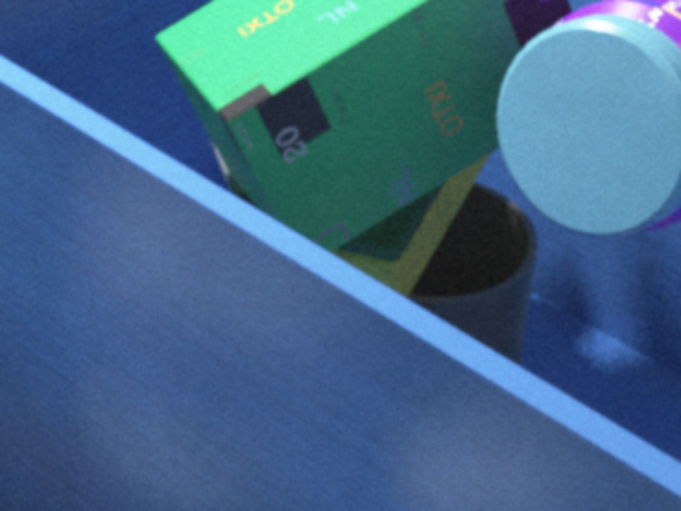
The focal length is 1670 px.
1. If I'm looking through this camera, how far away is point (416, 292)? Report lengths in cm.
It's 71.4 centimetres away.
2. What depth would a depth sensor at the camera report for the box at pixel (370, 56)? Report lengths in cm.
Depth: 52.2 centimetres.
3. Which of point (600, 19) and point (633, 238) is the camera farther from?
Point (633, 238) is further.
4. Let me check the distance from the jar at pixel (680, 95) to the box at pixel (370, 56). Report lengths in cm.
Straight line: 10.2 centimetres.
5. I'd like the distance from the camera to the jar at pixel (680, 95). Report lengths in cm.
I'd say 46.8 centimetres.
